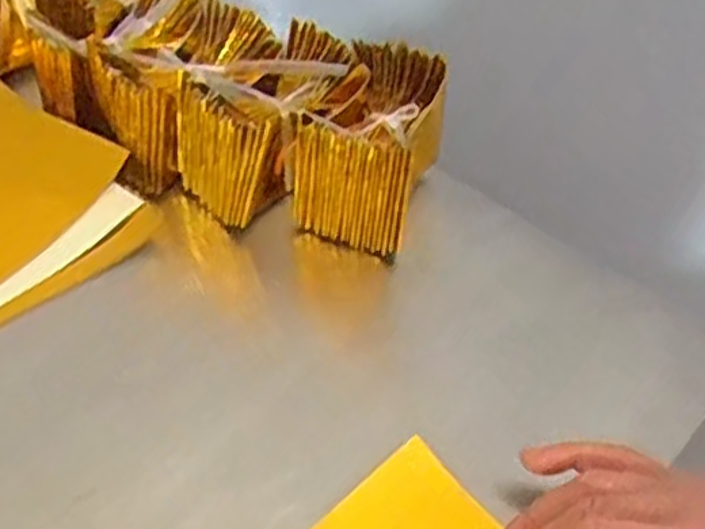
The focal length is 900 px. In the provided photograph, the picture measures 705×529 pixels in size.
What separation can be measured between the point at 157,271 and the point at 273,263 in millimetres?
67

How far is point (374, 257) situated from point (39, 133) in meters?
0.29

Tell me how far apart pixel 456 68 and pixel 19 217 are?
46.0 centimetres

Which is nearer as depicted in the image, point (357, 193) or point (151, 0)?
point (357, 193)

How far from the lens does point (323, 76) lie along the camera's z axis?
0.52 m

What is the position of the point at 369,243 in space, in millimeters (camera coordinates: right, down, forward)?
(9, -12, 506)

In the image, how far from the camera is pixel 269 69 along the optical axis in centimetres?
52.1

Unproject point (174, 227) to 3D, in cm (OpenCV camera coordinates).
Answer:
(-10.6, -2.2, 53.3)

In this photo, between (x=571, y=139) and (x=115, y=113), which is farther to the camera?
(x=571, y=139)

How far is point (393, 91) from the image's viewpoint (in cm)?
52.8

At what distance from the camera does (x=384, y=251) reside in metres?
0.51

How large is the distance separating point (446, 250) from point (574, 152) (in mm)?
405

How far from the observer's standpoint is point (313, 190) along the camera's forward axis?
496 millimetres

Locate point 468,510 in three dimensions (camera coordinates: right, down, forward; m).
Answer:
(0.050, 0.107, 0.391)

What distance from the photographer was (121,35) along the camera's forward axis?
0.56 metres

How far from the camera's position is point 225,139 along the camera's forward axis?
1.567 feet

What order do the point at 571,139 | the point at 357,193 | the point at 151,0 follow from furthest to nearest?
1. the point at 571,139
2. the point at 151,0
3. the point at 357,193

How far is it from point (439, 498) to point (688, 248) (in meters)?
0.53

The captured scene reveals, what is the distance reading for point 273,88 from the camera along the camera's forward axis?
1.734 ft

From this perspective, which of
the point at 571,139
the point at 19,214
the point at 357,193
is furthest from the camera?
the point at 571,139

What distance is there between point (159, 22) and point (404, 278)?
0.22m

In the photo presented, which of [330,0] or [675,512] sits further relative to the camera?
[330,0]

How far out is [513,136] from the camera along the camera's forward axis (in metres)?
0.92
